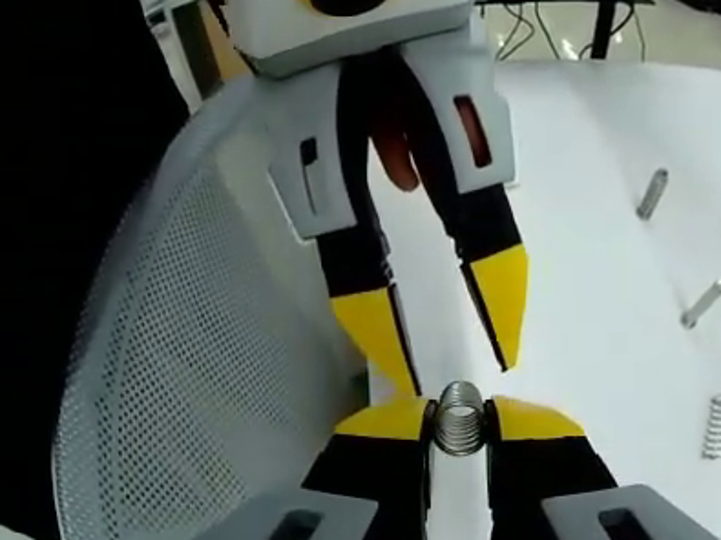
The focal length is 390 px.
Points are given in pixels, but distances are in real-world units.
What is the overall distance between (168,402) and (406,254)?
0.22 metres

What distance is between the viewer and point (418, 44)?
0.11 m

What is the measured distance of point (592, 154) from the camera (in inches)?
13.81

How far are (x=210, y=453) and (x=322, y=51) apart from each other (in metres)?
0.23

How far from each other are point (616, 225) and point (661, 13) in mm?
4073

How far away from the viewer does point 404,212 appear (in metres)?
0.36

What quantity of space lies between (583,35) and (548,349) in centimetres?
283.3

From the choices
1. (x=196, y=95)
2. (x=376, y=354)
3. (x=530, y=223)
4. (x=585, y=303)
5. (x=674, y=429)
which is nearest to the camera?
(x=376, y=354)

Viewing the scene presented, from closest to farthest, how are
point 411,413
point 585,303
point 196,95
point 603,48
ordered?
point 411,413
point 585,303
point 603,48
point 196,95

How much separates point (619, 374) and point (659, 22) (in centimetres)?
380.5

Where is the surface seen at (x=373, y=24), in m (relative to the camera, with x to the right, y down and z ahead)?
(0.000, -0.071, 0.097)

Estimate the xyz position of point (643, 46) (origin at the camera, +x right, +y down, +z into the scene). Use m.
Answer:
(1.961, -1.621, 1.878)

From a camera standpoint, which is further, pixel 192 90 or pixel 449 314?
pixel 192 90

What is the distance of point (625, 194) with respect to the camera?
12.29 inches

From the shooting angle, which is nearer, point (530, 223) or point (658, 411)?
point (658, 411)

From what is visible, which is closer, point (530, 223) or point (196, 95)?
point (530, 223)

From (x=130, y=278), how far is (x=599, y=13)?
80.4cm

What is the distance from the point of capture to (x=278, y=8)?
80 millimetres

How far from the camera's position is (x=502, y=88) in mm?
449

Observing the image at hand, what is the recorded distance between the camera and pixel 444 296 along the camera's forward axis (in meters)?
0.30

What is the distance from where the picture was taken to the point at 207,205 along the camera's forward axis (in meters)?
0.25

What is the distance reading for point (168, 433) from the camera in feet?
0.66

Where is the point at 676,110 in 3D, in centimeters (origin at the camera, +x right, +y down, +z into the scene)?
(42.9, -22.0, 36.9)
